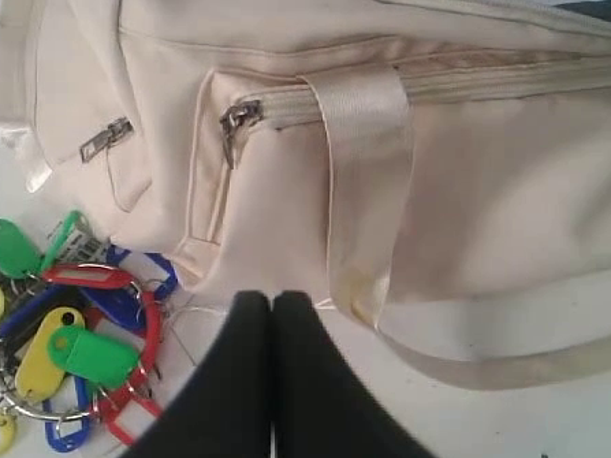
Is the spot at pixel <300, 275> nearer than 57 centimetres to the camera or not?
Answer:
yes
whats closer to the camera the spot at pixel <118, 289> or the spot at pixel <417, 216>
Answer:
spot at pixel <417, 216>
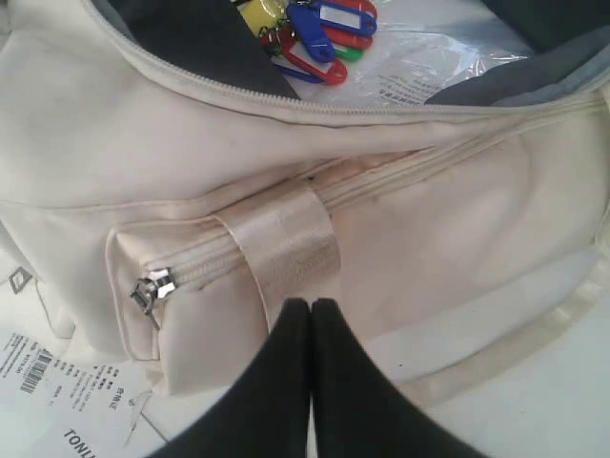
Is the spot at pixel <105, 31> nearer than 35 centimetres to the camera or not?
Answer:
yes
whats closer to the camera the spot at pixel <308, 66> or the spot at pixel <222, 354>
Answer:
spot at pixel <222, 354>
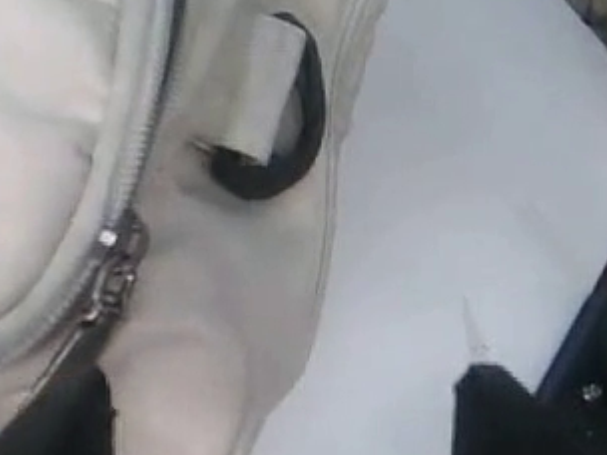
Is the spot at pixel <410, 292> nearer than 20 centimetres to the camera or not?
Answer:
no
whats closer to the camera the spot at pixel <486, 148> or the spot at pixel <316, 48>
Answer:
spot at pixel <316, 48>
